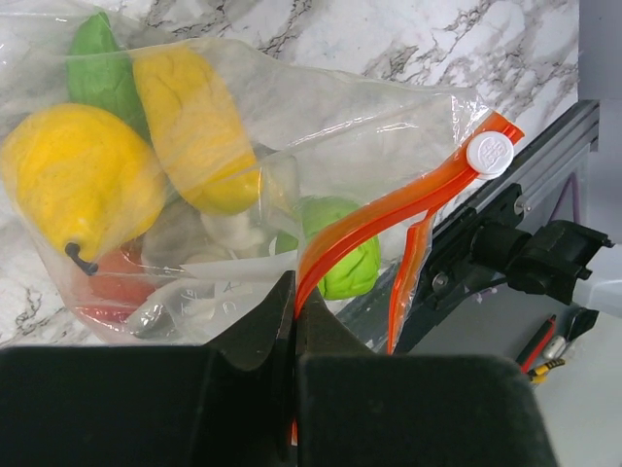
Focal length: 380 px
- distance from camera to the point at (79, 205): 216 millimeters
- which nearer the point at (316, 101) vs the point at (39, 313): the point at (39, 313)
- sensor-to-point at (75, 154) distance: 215 millimeters
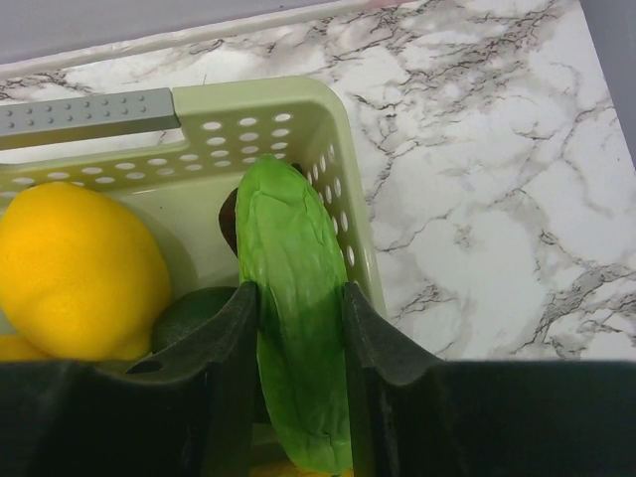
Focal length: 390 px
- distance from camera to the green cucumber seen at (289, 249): 137 millimeters
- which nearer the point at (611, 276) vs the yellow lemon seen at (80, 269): the yellow lemon seen at (80, 269)
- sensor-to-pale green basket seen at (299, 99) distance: 153 millimeters
